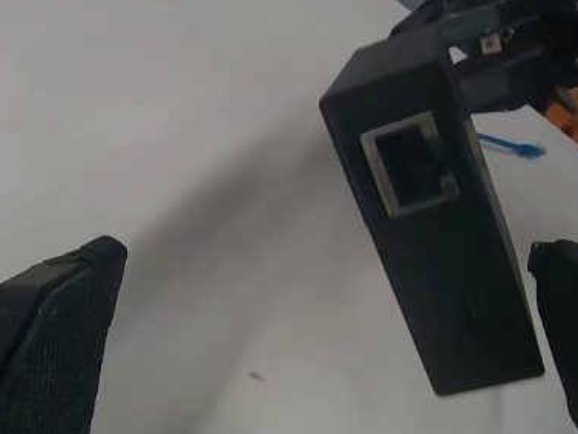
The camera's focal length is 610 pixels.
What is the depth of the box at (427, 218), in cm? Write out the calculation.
True size ~ 2.3 cm
Edge pixels: (371, 238), (496, 195)
Apparent size = sqrt((496 - 371)**2 + (238 - 195)**2) = 132 px
Distance from the camera = focal length * true size / apparent size = 610 * 2.3 / 132 = 10.6 cm
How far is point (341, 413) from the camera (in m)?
0.231
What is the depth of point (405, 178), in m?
0.106
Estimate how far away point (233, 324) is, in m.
0.233
